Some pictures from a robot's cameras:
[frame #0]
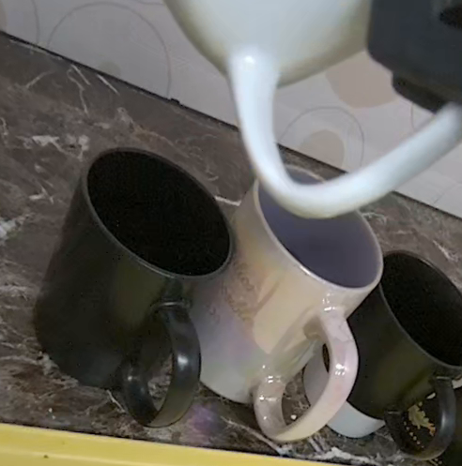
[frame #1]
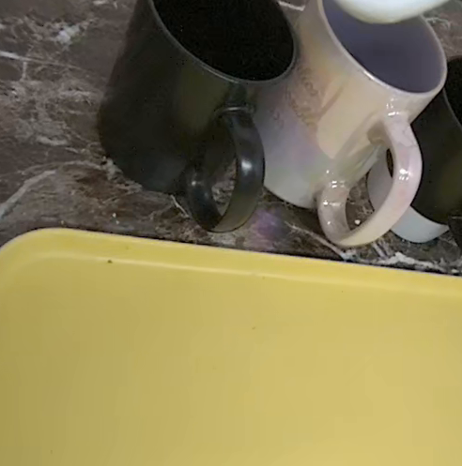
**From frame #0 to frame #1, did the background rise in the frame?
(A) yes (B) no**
(A)

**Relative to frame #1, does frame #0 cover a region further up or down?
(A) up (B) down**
(A)

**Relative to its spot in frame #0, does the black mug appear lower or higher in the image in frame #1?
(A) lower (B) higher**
(B)

